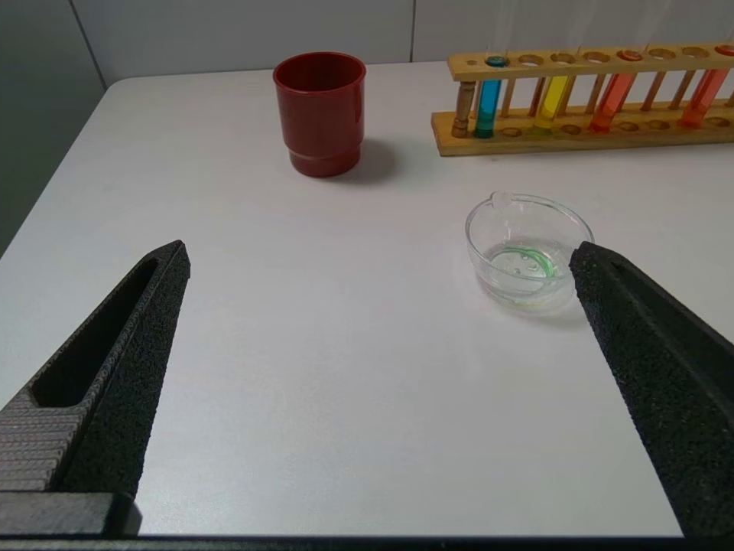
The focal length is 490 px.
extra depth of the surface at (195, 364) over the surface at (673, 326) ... 22.8 cm
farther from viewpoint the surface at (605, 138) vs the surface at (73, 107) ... the surface at (73, 107)
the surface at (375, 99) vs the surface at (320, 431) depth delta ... 26.8 cm
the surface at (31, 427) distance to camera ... 7.0 cm
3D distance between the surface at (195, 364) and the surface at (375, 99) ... 37.5 cm
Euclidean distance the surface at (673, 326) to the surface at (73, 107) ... 77.3 cm
